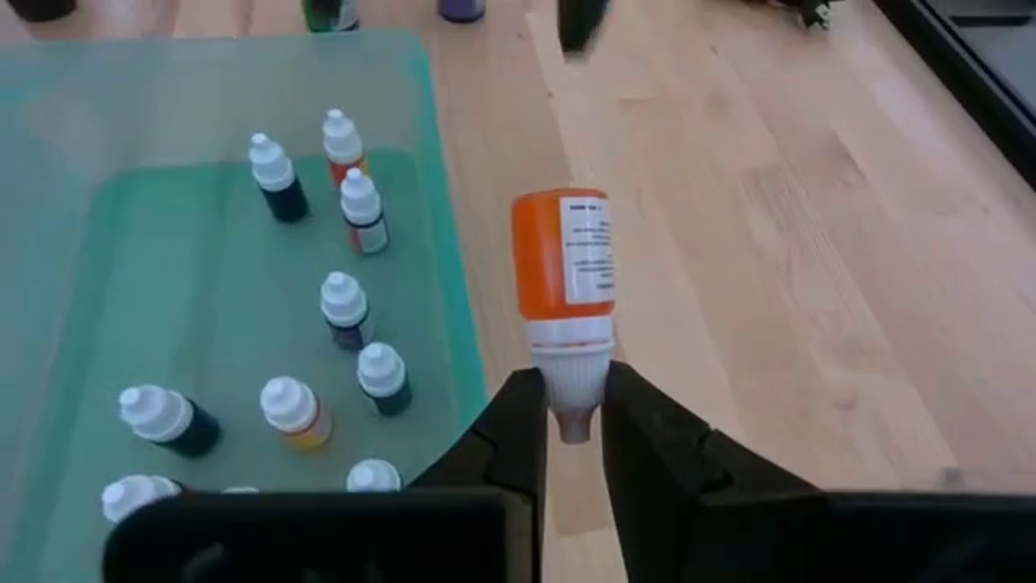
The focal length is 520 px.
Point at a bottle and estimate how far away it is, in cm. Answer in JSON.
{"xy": [559, 217], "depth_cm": 9.2}
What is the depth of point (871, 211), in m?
0.308
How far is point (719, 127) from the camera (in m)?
0.335
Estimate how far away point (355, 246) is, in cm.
25.9
